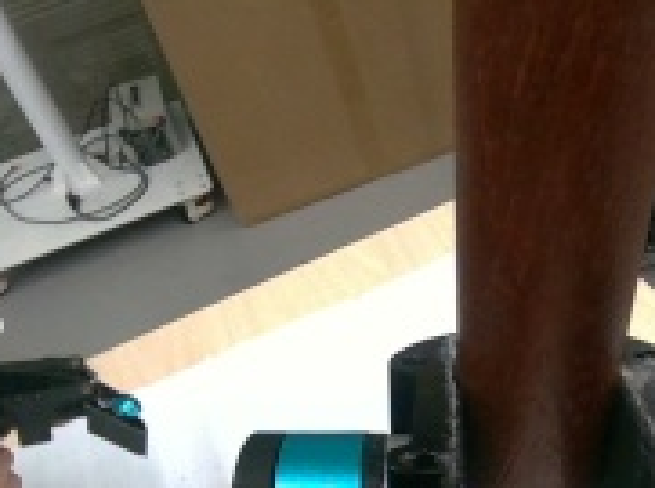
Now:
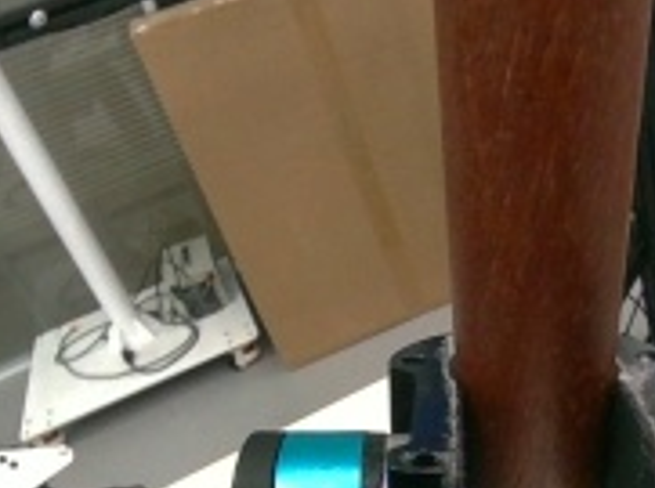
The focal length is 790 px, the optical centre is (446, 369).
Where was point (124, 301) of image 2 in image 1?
[68, 142]
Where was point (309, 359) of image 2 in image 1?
[265, 216]
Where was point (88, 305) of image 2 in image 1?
[29, 143]
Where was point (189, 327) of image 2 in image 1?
[139, 174]
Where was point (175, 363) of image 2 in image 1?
[124, 212]
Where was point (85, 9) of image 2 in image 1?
out of view
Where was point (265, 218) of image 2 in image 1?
[221, 61]
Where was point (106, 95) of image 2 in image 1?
out of view
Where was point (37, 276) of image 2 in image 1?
out of view
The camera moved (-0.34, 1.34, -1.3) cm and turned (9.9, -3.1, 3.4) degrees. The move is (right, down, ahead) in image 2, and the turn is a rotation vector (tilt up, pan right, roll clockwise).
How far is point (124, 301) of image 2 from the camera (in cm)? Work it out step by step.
In image 1: (68, 142)
Lens distortion: small
Without the rotation = (68, 142) rotated by (-9.9, 3.1, -3.4) degrees = (122, 308)
Disparity in y = 308 - 301 = 7 px, too small to triangulate
Depth ≈ 220.4 cm
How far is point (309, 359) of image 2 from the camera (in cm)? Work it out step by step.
In image 1: (265, 216)
Lens distortion: small
Without the rotation = (265, 216) rotated by (-9.9, 3.1, -3.4) degrees = (308, 365)
Disparity in y = 365 - 359 = 6 px, too small to triangulate
Depth ≈ 208.4 cm
